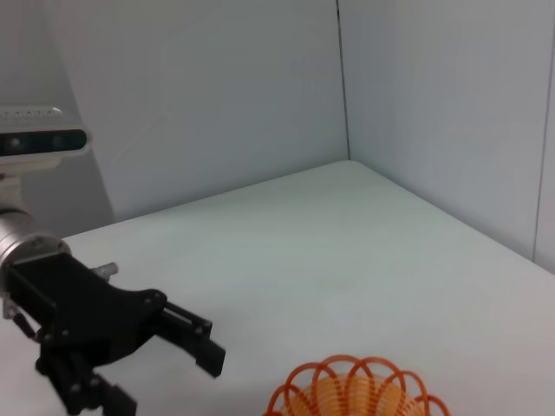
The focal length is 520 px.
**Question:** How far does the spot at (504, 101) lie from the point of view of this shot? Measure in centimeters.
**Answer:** 52.3

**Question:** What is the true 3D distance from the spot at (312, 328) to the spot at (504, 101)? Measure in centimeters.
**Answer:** 29.1

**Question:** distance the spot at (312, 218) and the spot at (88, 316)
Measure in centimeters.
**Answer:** 42.2

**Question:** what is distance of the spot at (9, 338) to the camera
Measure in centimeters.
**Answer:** 55.2

